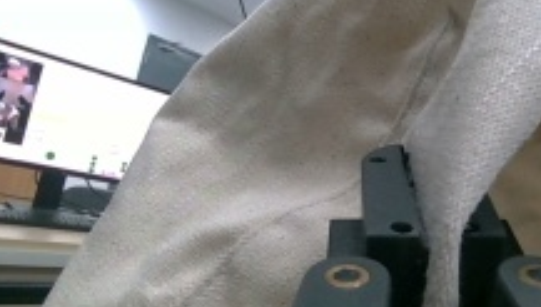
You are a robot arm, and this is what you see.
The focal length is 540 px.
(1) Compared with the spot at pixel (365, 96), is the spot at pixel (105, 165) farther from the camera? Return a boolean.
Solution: true
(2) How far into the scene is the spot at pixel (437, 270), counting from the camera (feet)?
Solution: about 0.3 ft
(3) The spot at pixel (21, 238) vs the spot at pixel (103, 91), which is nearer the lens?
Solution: the spot at pixel (21, 238)
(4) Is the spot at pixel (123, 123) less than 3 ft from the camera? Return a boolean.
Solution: false
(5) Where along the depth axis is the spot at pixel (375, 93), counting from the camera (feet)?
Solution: about 0.5 ft
